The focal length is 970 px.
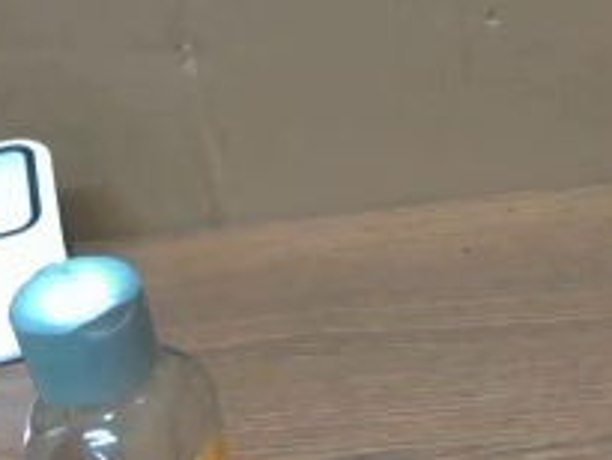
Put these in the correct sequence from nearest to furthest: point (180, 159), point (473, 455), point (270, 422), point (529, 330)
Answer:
point (473, 455)
point (270, 422)
point (529, 330)
point (180, 159)

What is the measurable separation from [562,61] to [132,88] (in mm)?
275

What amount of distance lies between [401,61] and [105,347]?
0.41m

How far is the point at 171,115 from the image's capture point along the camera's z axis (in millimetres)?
643

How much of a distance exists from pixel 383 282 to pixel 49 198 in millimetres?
197

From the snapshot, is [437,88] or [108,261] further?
[437,88]

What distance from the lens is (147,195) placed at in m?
0.67

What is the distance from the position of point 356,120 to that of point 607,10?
170 millimetres

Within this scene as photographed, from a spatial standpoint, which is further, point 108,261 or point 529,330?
point 529,330

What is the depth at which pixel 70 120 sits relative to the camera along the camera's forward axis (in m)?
0.66

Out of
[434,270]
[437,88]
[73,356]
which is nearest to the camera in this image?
[73,356]

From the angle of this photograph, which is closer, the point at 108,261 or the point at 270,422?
the point at 108,261

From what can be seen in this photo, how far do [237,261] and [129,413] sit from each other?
0.38 metres

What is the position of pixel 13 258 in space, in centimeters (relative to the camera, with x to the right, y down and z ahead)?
(-15.6, 1.5, 53.3)

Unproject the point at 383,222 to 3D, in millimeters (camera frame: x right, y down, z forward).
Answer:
(52, -5, 629)

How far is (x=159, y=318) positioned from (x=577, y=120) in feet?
0.93

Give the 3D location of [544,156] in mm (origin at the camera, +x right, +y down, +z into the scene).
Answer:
(155, -48, 616)

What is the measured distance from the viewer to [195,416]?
24.5 centimetres

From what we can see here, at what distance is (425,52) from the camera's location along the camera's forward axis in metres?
0.60

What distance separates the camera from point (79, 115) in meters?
0.65

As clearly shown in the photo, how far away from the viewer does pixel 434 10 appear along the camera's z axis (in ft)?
1.91

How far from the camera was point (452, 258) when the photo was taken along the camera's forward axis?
0.57 metres

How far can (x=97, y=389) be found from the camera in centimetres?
23.1
